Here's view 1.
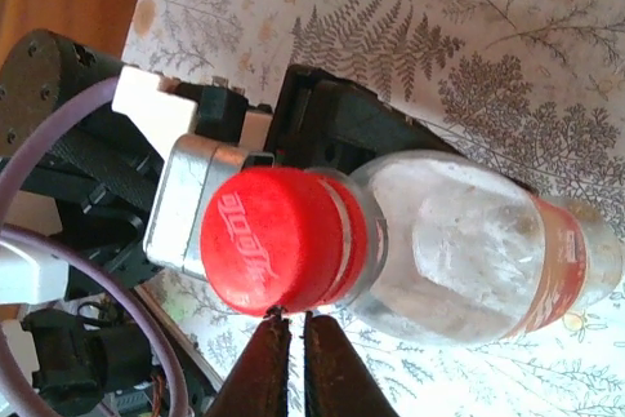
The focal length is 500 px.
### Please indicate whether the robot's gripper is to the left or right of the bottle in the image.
Left.

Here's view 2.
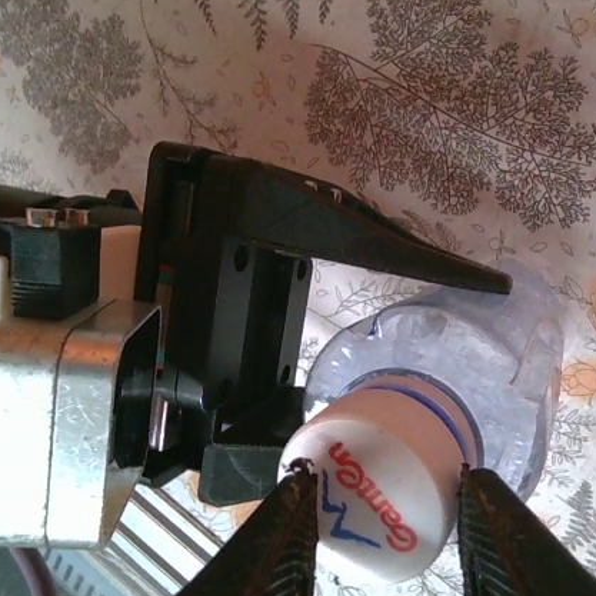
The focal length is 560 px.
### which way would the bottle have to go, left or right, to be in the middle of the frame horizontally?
Left.

